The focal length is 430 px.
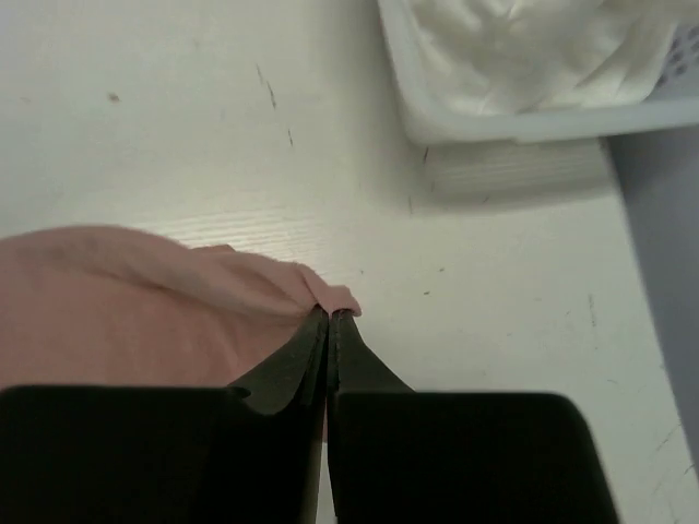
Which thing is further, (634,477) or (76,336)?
(634,477)

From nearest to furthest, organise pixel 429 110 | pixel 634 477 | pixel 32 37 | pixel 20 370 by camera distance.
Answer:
pixel 429 110
pixel 20 370
pixel 32 37
pixel 634 477

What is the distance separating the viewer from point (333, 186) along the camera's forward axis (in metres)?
0.321

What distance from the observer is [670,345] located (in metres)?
0.360

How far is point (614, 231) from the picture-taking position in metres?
0.361

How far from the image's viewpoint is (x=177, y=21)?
0.318 metres

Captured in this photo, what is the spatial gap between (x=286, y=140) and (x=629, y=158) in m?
0.304

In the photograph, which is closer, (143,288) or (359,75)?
(143,288)

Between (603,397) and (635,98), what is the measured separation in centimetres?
23.4

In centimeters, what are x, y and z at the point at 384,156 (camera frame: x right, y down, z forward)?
(2.7, -8.7, 33.2)

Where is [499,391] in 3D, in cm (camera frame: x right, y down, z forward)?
(11.2, 9.2, 32.0)

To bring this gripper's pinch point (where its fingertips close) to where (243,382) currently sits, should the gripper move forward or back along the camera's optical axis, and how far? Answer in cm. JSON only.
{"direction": "back", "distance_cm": 6.8}

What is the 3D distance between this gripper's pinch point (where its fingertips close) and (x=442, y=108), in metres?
0.146

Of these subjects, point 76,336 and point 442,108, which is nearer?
point 442,108

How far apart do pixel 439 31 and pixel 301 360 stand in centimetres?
22.1

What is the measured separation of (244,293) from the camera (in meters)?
0.261

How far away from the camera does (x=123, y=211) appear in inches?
11.47

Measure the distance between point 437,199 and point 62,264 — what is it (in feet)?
0.873

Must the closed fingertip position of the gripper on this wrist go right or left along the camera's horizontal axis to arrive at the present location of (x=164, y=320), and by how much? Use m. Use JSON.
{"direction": "left", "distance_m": 0.114}

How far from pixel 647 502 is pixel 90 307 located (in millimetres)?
432

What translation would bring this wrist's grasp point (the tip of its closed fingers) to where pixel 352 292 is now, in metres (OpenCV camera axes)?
(0.008, 0.000, 0.162)

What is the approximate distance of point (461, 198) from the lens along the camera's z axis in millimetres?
339

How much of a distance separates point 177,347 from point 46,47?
0.232m

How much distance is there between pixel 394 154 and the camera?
1.097 feet

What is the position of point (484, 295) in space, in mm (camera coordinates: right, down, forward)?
(104, 21, 330)

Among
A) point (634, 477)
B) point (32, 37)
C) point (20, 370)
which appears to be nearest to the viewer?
point (20, 370)

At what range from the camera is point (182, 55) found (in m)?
0.315
